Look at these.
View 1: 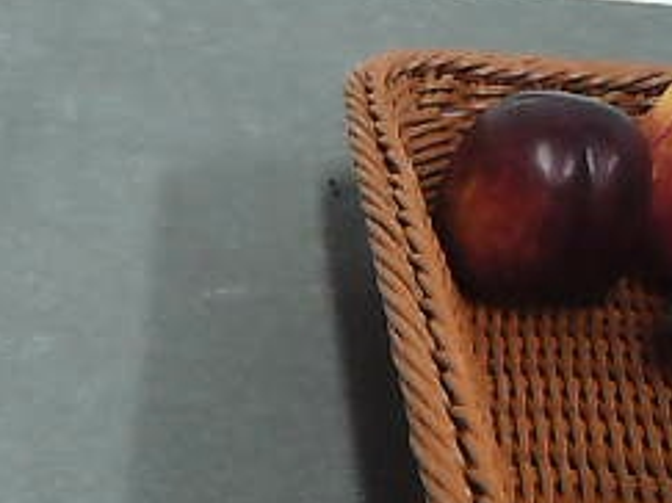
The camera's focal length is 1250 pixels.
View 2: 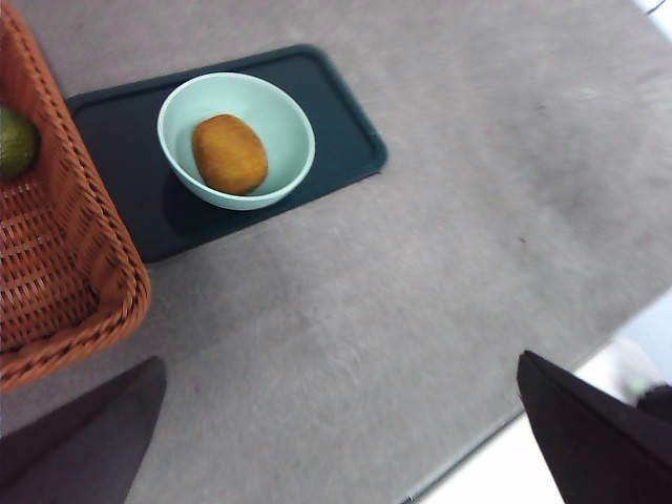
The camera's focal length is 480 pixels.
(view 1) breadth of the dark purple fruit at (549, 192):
62 mm
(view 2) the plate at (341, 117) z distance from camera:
494 mm
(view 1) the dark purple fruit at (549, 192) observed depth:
363 mm
